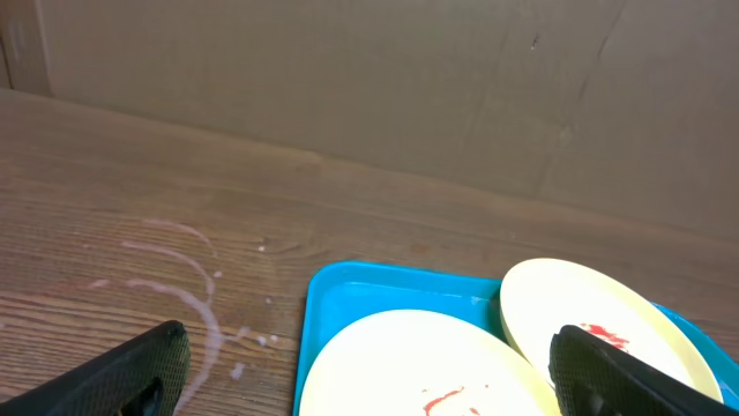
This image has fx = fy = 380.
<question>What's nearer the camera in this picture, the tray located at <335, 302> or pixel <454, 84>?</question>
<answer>The tray located at <335, 302></answer>
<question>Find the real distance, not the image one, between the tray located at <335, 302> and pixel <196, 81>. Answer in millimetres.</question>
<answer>Roughly 437 mm</answer>
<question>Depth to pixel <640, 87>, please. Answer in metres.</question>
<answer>Roughly 0.563 m</answer>
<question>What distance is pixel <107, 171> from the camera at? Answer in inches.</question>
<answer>Roughly 17.1 in</answer>
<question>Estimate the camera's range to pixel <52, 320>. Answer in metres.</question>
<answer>Roughly 0.260 m</answer>
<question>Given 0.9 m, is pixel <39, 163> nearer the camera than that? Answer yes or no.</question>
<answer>Yes</answer>
